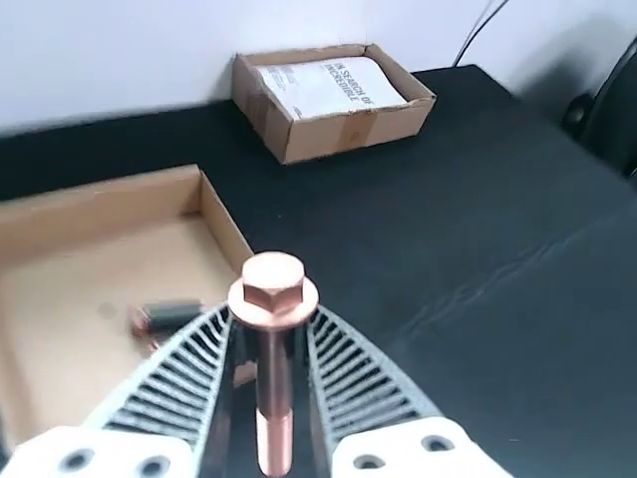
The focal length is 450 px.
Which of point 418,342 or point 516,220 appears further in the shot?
point 516,220

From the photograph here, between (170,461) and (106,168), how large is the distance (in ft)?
1.065

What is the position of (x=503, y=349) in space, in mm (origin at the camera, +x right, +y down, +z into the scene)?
(147, 88, 366)

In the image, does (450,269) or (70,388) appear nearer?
(70,388)

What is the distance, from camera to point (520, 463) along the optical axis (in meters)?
0.310

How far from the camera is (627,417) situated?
36.8 cm

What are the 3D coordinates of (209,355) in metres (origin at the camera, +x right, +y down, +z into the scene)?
(-0.024, 0.025, 0.099)

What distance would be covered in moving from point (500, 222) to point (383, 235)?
0.494 ft

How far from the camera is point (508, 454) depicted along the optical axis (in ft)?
1.019

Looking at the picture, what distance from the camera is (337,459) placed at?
0.073 metres

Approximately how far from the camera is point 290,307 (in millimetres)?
108

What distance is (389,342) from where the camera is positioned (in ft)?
1.070

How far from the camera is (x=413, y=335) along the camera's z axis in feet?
1.113

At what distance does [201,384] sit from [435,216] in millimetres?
378

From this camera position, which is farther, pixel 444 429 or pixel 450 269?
pixel 450 269

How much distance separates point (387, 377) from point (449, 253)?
1.112ft

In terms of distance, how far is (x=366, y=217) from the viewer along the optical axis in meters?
0.403

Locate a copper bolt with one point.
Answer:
(270,299)
